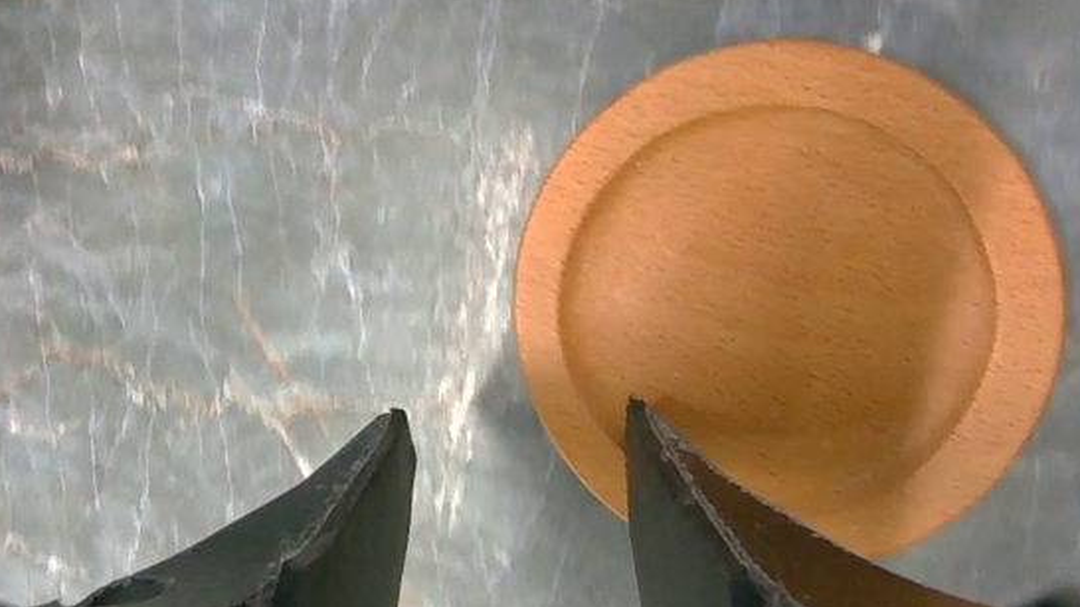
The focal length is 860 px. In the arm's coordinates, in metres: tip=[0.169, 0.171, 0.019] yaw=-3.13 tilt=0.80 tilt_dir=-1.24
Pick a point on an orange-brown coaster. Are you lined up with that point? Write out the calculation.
Orange-brown coaster: pixel (792, 283)
Where the gripper would land, going straight down: (538, 417)
Error right in the image ~ 0.044 m
Error up in the image ~ 0.025 m
Image right, in the arm's axes = (cos(yaw), sin(yaw)) = (cos(-3.13), sin(-3.13)) = (-1.000, -0.012)
Image up, in the arm's axes = (-sin(yaw), cos(yaw)) = (0.012, -1.000)
Move = error right * image right + error up * image up = 0.044 * (-1.000, -0.012) + 0.025 * (0.012, -1.000) = (-0.044, -0.026) m
New position = tip + move = (0.169, 0.171) + (-0.044, -0.026) = (0.125, 0.145) m
Length of the move = sqrt((-0.044)**2 + (-0.026)**2) = 0.051 m
Lined up (within 0.02 m)? 0.051 >= 0.02, so no
